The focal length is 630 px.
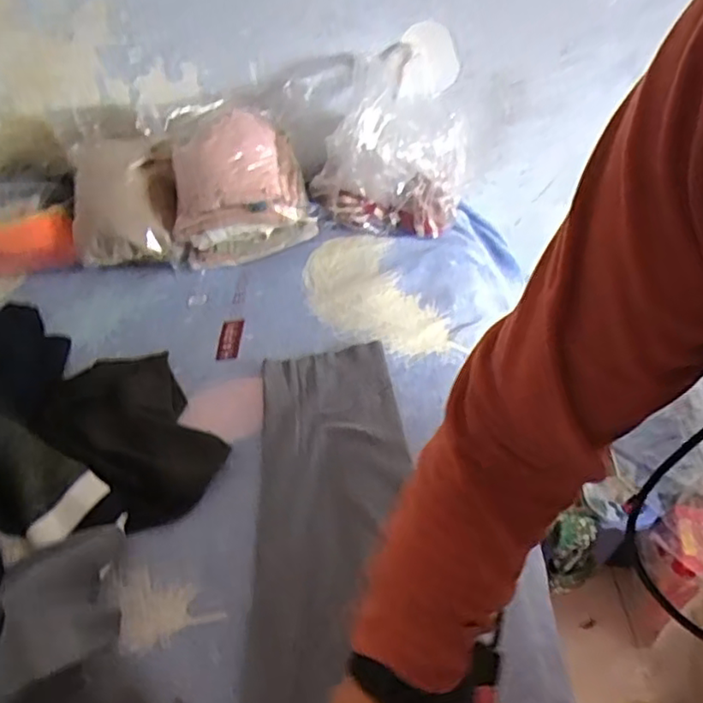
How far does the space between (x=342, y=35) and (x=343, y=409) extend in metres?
0.537

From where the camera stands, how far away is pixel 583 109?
982 millimetres

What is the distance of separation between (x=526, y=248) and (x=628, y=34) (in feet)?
1.135

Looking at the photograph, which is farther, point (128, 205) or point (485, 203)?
point (485, 203)

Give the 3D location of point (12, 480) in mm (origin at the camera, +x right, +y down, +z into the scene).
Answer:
(-327, 125, 580)

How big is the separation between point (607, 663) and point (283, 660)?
0.895m

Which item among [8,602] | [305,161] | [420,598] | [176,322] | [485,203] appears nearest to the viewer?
[420,598]

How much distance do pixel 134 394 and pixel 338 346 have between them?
24.8 centimetres

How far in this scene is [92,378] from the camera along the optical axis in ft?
2.448

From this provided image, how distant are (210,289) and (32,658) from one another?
0.529 m

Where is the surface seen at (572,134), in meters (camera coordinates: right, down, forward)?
(0.332, -0.331, 1.004)

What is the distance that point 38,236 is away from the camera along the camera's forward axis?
3.018 feet

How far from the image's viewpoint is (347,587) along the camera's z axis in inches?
22.61

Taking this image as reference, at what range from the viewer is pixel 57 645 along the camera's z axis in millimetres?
476

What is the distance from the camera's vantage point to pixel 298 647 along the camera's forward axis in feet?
1.770

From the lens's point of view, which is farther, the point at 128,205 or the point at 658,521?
the point at 658,521

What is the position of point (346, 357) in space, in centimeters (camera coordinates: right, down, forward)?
(-0.8, 0.7, 75.7)

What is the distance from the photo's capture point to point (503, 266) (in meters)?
0.993

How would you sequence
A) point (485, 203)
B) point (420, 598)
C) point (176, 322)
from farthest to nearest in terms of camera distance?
1. point (485, 203)
2. point (176, 322)
3. point (420, 598)

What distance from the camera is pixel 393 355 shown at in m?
0.766

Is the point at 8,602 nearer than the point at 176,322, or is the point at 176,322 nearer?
the point at 8,602

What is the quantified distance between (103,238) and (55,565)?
0.521 metres

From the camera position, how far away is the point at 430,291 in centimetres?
86.1
